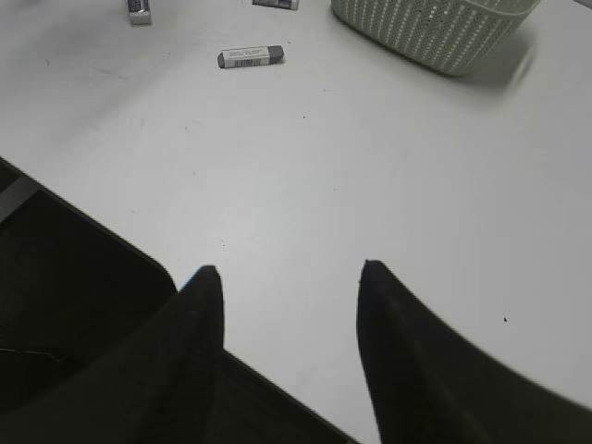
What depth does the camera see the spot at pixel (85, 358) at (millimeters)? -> 967
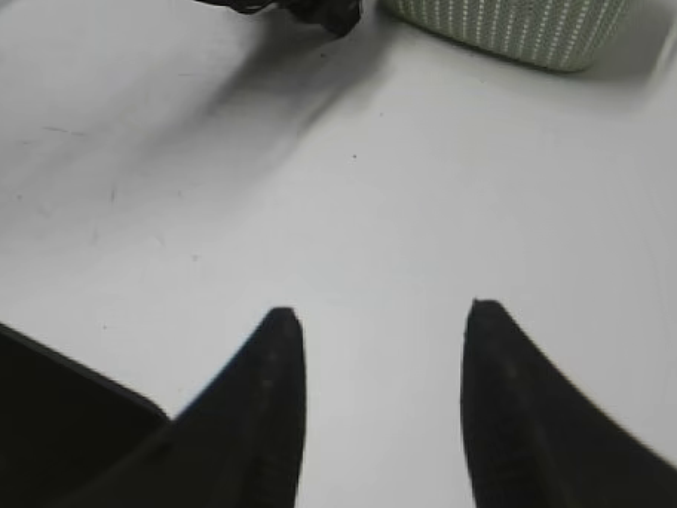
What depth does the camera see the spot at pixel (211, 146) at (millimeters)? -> 458
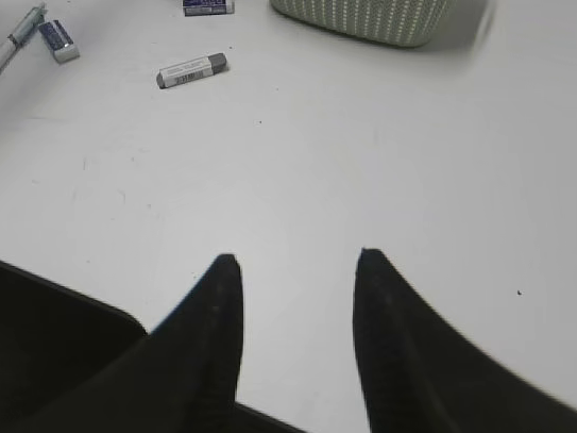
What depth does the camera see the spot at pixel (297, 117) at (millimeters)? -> 441
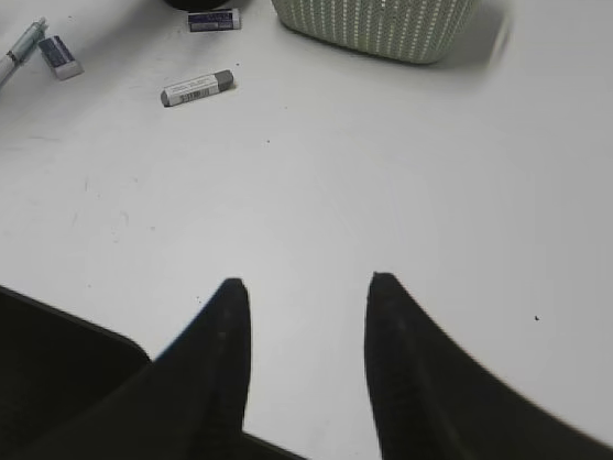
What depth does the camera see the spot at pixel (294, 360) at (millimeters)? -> 347
